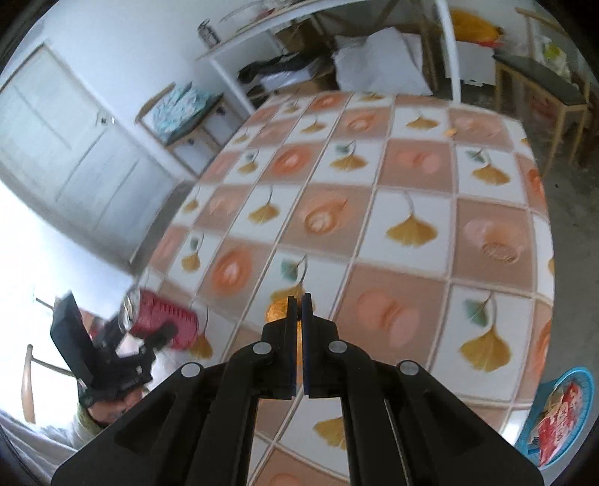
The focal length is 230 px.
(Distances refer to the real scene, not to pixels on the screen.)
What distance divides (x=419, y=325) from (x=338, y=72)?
1.269 metres

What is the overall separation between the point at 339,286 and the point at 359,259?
3.4cm

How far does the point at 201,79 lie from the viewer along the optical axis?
126.9cm

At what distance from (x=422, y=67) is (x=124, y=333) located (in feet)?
5.286

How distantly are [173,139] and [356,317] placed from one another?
1.441 meters

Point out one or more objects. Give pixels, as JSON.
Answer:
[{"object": "blue-rimmed plate", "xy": [562, 404]}]

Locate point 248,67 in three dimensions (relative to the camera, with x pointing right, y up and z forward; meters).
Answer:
(-0.278, 1.027, 1.003)

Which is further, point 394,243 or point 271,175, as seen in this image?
point 271,175

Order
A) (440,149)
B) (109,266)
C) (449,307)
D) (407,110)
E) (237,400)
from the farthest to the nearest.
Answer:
(109,266) → (407,110) → (440,149) → (449,307) → (237,400)

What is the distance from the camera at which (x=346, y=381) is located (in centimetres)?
6.2

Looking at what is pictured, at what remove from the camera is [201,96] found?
1.177 m

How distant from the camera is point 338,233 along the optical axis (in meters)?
0.252

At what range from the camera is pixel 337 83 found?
3.409 ft

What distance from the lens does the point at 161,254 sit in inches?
15.26

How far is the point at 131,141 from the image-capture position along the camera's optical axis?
1.254 metres

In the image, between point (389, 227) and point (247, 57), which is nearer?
point (389, 227)

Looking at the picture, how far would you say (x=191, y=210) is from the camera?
0.412m

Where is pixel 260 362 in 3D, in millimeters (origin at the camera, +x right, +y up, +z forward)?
(-13, -40, 72)
